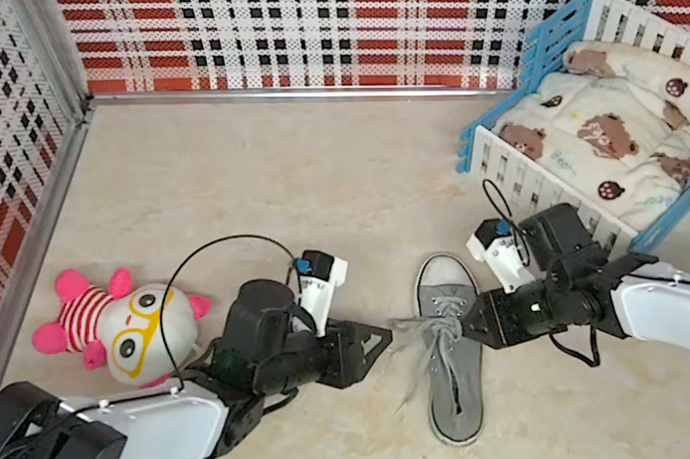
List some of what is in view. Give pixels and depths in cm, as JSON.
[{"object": "bear print blanket", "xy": [634, 134], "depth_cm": 103.9}]
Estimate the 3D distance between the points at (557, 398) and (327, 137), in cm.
53.5
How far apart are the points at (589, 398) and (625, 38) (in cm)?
53.1
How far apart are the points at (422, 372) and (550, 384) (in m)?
0.162
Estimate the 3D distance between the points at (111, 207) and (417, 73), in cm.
54.7
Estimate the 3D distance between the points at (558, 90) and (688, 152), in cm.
20.5
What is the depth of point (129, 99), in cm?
128.8
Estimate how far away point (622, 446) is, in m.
0.871
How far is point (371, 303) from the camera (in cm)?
98.8
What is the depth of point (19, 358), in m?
0.942
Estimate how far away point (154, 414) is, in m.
0.562
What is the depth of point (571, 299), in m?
0.716
